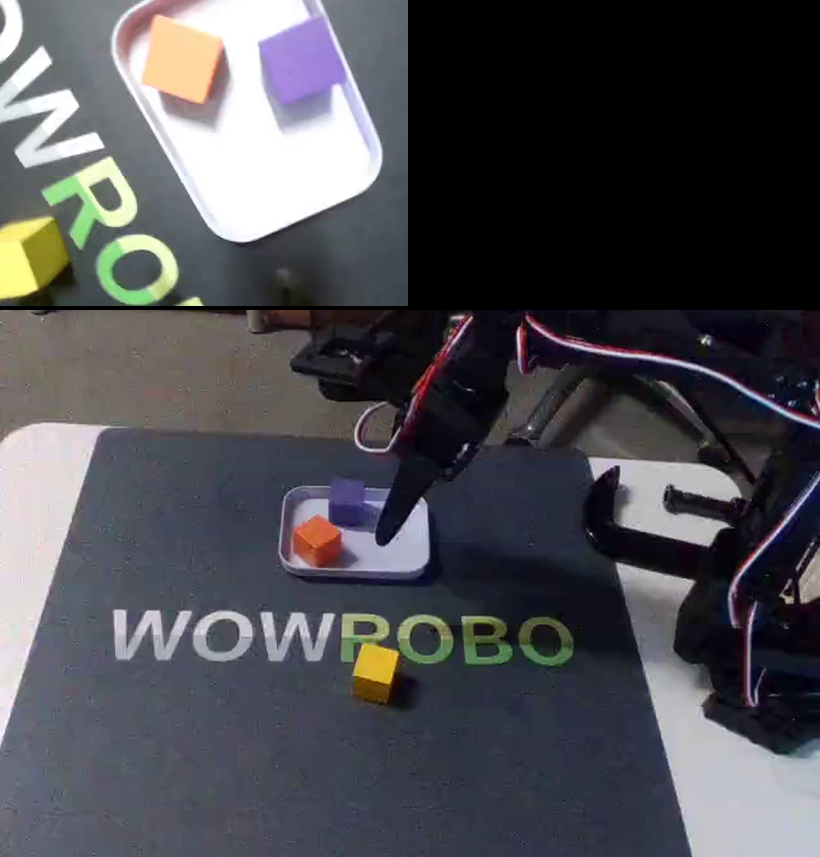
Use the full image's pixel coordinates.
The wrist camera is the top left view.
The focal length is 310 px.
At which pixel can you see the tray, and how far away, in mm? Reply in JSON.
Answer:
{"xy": [272, 169], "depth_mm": 138}

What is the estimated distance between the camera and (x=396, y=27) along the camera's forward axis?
0.12 m

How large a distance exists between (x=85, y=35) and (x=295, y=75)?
87 mm

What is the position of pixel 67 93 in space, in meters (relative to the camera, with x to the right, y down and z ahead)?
(-0.058, -0.025, 0.140)

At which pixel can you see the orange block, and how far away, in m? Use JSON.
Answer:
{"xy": [183, 59], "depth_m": 0.108}

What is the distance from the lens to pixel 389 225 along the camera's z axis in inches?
5.54

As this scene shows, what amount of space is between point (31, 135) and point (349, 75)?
13.7 cm

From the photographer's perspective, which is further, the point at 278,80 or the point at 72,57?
the point at 72,57

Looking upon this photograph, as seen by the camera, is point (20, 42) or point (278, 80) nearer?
point (278, 80)

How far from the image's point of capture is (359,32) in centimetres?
12.1

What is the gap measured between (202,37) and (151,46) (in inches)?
0.70

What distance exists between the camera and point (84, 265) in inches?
6.38

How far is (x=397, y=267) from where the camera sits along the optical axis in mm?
146

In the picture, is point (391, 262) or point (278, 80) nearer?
point (278, 80)

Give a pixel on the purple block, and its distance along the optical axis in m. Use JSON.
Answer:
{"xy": [303, 59], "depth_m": 0.101}

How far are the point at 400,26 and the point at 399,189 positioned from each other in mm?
71

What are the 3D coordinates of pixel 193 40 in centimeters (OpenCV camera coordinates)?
(-0.3, -3.8, 10.7)

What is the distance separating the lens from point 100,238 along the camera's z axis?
157 mm

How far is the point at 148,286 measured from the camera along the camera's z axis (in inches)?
6.38

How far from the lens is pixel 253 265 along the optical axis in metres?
0.15
